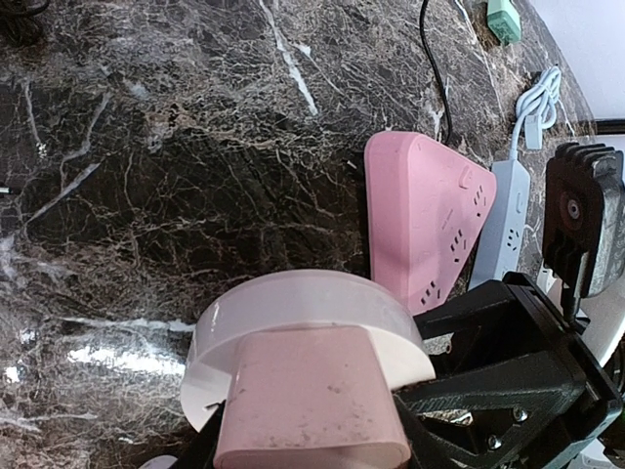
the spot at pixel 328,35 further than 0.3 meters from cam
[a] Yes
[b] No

b

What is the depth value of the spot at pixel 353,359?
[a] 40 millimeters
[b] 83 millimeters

b

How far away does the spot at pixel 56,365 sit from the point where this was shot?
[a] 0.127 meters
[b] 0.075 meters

a

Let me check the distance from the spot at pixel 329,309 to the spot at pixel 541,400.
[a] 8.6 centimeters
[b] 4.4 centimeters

a

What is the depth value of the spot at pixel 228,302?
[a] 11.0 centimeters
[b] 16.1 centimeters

a

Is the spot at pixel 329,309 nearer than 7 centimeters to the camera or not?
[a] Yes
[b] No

b

